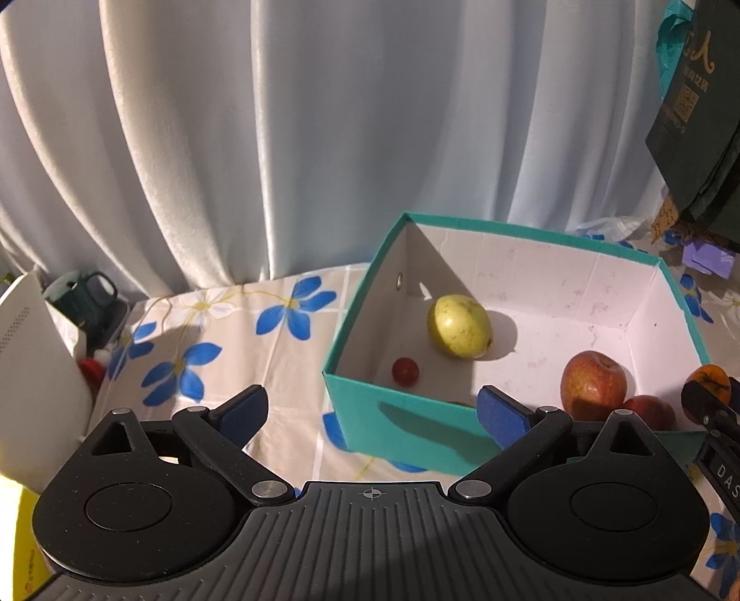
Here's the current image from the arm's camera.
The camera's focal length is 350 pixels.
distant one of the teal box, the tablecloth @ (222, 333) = The tablecloth.
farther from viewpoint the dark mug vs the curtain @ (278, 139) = The dark mug.
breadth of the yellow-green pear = 0.06 meters.
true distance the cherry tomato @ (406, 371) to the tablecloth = 0.22 meters.
